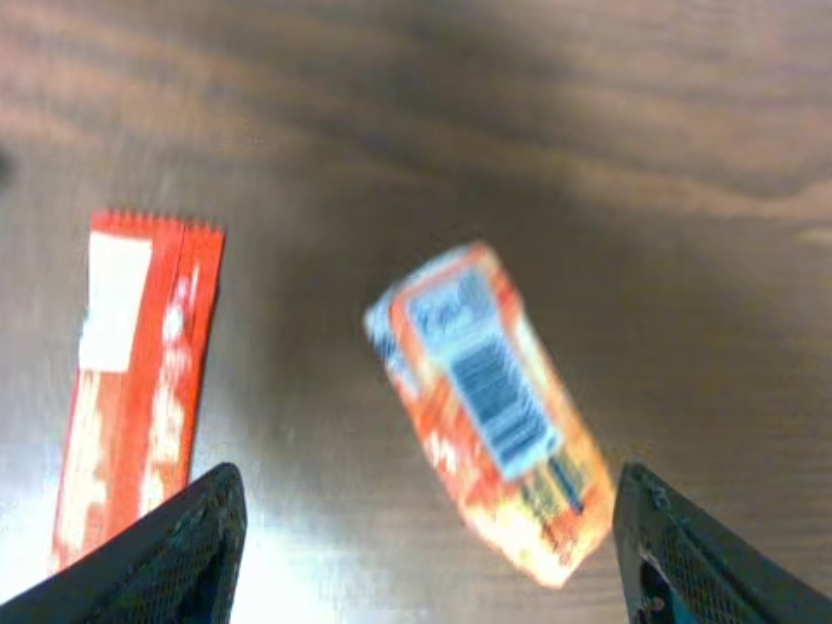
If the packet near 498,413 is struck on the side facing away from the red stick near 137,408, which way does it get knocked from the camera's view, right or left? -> Left
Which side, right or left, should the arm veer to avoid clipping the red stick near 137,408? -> Right
